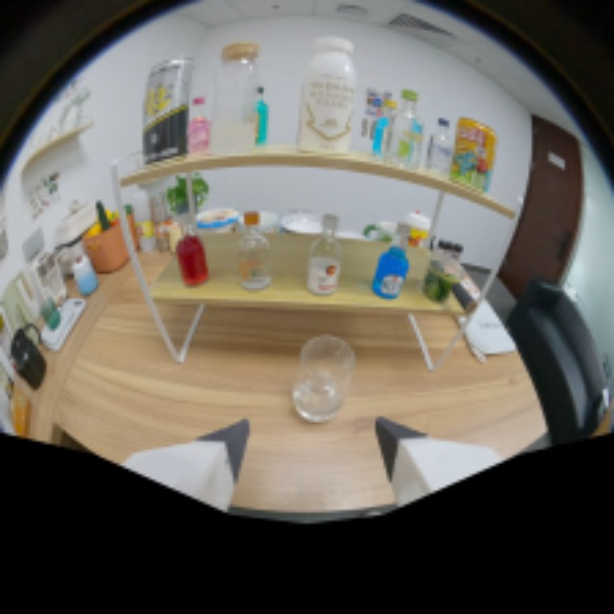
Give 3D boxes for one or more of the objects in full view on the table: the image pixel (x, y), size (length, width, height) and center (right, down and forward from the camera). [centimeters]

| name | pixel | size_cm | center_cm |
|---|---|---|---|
| clear drinking glass | [322, 382] | [7.2, 6.4, 13.5] | [1.8, 10.8, 30.3] |

